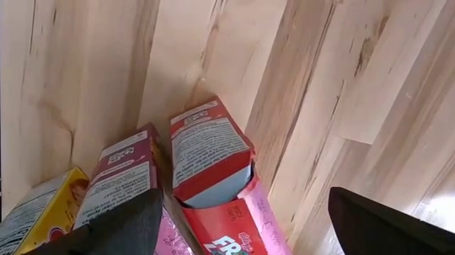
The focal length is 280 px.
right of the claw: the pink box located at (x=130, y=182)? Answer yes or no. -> no
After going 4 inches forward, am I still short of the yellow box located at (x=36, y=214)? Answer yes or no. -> no
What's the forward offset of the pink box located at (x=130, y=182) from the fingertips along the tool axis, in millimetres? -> 27
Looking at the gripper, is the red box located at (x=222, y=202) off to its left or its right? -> left
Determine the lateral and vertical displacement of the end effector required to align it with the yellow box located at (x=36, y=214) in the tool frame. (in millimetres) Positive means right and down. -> [-127, 41]
